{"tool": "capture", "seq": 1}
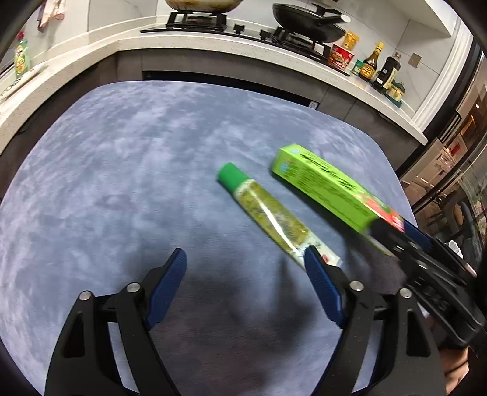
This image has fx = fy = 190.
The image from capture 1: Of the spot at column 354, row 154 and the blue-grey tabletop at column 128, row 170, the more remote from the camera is the spot at column 354, row 154.
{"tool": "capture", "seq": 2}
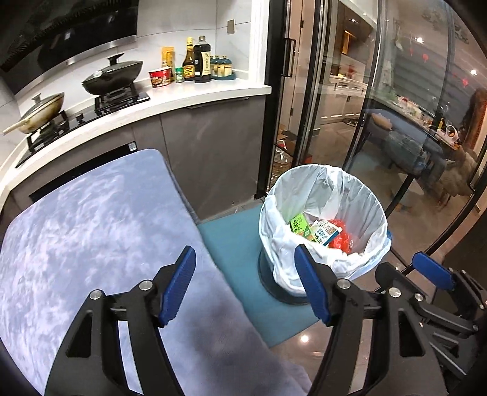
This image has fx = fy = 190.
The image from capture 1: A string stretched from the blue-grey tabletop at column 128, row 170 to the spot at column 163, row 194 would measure 5 cm.
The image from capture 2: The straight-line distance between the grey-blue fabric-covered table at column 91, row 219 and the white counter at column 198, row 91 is 63 cm.
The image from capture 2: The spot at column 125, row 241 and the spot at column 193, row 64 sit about 99 cm from each other.
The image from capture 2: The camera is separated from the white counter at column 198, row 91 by 67 cm.
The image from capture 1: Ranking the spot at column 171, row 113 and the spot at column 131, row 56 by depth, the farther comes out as the spot at column 131, row 56.
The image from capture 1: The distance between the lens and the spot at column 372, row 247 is 17 cm.
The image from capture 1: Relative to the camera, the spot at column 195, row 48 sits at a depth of 38 cm.
